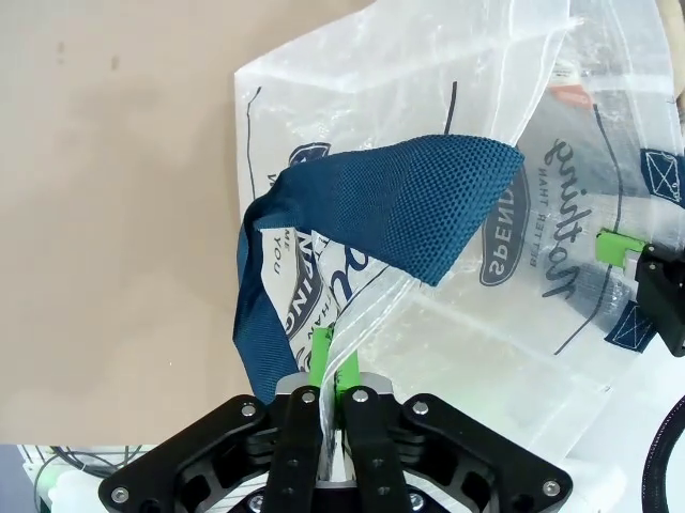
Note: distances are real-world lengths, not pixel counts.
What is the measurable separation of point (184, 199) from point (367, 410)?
0.291m

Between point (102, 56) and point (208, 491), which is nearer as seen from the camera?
point (208, 491)

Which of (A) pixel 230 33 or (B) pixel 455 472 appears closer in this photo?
(B) pixel 455 472

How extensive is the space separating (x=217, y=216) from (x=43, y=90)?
21.2 centimetres

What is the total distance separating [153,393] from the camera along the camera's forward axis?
0.373 m

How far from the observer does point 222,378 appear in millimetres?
400

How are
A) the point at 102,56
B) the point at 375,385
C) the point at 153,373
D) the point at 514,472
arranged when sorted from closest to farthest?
the point at 514,472, the point at 375,385, the point at 102,56, the point at 153,373

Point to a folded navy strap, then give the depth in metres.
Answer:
(396, 202), 0.111 metres

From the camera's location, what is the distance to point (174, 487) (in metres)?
0.073

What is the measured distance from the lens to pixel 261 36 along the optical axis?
30.9 cm

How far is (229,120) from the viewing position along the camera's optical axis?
324 millimetres

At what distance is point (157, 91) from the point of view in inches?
11.46

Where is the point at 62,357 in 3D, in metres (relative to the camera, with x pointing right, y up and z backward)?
(-0.291, -0.099, -0.321)

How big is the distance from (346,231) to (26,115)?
330 mm

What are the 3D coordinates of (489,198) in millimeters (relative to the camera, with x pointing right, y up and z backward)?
(40, 17, -98)

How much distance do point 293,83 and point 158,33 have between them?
0.135m

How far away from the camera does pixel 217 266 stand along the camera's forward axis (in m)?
0.361

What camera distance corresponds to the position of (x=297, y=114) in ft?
0.996
